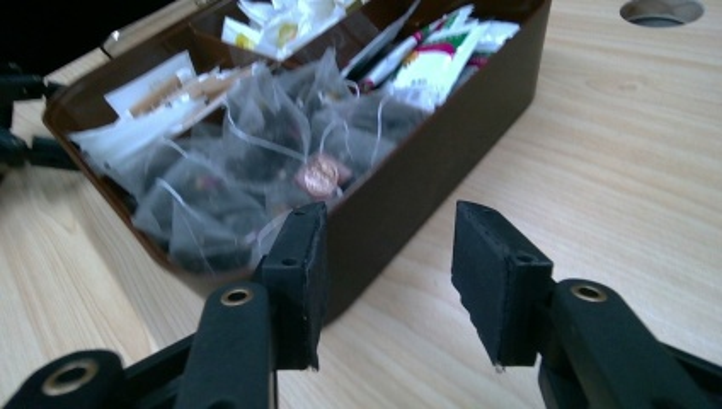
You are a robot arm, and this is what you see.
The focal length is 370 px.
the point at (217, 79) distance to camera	0.266m
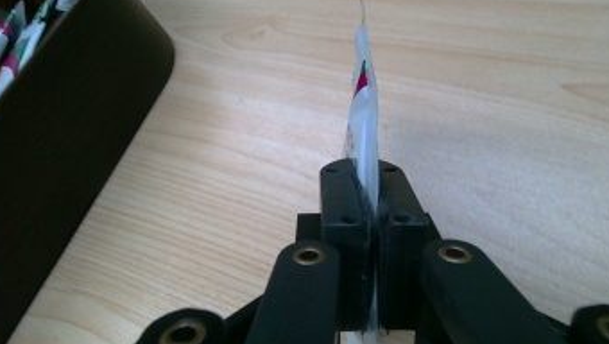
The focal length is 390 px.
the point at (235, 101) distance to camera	0.207m
